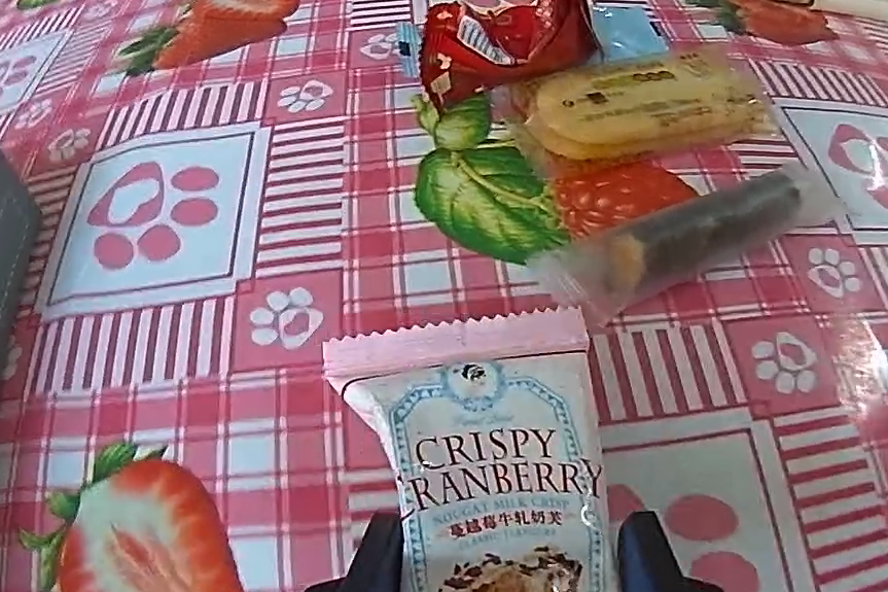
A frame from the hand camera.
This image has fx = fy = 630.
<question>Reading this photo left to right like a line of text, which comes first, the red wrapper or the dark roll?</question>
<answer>the red wrapper</answer>
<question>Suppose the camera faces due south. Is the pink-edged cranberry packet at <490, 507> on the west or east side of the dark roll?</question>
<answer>east</answer>
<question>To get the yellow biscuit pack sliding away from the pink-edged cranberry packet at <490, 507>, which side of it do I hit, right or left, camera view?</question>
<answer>left</answer>
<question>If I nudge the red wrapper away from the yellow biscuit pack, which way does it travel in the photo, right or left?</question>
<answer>left</answer>
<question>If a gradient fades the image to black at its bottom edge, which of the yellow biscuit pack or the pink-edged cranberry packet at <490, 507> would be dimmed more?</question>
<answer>the pink-edged cranberry packet</answer>
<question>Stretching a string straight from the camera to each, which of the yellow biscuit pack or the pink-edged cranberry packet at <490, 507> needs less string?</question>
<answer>the pink-edged cranberry packet</answer>
